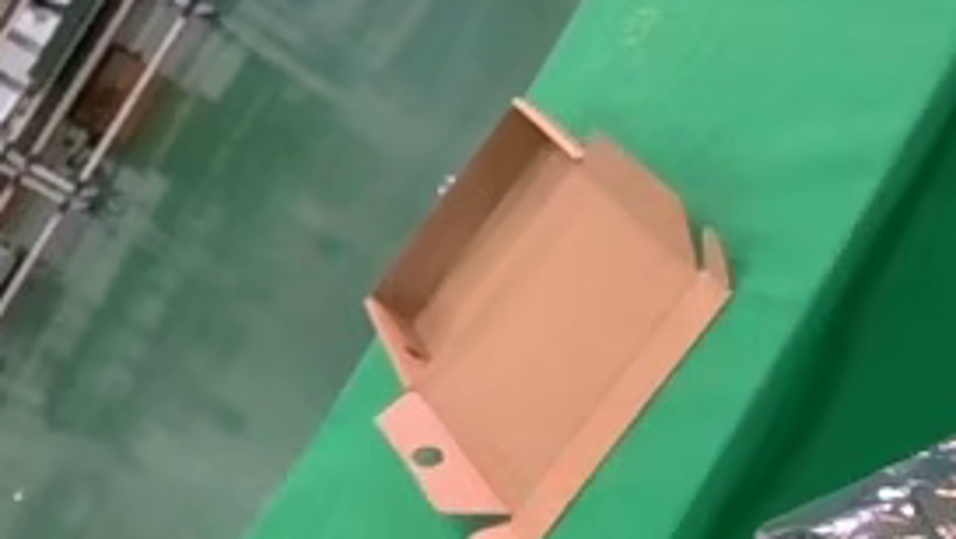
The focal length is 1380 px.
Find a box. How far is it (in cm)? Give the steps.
Pixel: (558, 288)
Opposite edges: (410, 474), (646, 169)
Apparent size = √((646 − 410)² + (474 − 169)²) = 386 px
True size ≈ 30.0 cm
Depth = focal length × true size ÷ apparent size = 1380 × 30.0 ÷ 386 = 107.3 cm
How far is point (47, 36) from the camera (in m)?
6.550
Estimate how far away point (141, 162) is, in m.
6.609
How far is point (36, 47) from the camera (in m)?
6.585
